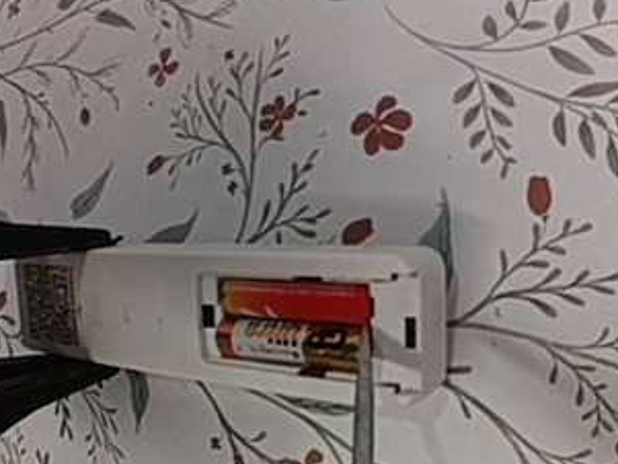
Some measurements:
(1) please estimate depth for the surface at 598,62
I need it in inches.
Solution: About 6.2 inches.
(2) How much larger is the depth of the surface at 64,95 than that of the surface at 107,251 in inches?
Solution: About 2.7 inches.
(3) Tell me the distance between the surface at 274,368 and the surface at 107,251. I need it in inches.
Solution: About 2.6 inches.
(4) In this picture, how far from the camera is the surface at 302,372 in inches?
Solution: About 6.5 inches.
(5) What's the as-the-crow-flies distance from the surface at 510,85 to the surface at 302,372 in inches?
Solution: About 3.4 inches.
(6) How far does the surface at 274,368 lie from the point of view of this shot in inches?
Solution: About 6.6 inches.
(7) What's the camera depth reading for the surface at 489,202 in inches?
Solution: About 6.5 inches.
